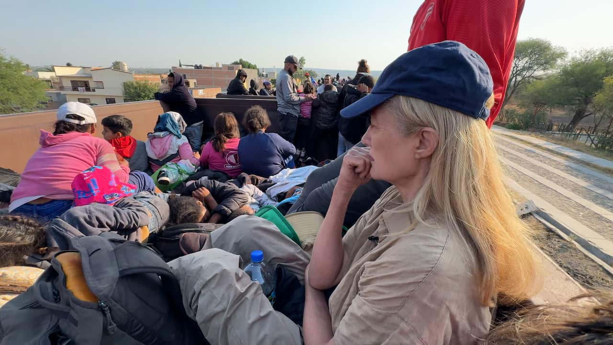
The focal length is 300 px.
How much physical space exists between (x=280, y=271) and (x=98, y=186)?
177cm

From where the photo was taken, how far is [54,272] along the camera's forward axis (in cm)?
116

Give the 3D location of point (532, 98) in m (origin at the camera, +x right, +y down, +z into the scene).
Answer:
(27.07, -8.81, 35.47)

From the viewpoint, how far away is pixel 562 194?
8.79 meters

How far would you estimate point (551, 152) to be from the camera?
1603 centimetres

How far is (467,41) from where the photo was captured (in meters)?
1.86

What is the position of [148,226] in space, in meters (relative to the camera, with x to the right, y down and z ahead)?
(-1.31, 0.45, 2.46)

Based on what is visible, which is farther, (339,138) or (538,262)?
(339,138)

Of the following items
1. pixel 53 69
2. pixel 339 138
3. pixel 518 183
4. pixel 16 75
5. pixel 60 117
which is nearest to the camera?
pixel 60 117

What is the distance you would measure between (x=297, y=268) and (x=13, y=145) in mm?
4186

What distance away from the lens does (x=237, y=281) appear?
1291mm

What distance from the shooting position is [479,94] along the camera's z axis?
1.02 m

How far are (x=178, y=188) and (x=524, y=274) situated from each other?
3.75m

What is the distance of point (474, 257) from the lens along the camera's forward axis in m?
0.97

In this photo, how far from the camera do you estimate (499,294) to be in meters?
1.13

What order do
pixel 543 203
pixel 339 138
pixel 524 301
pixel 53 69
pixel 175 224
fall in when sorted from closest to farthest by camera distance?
pixel 524 301 → pixel 175 224 → pixel 339 138 → pixel 543 203 → pixel 53 69

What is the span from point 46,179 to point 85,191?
47 centimetres

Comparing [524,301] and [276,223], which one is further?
[276,223]

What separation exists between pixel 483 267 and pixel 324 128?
4.80 m

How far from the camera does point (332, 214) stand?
4.84 feet

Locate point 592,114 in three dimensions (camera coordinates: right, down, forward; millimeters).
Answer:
(32167, -6552, 33312)

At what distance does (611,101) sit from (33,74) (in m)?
102

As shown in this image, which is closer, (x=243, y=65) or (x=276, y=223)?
(x=276, y=223)
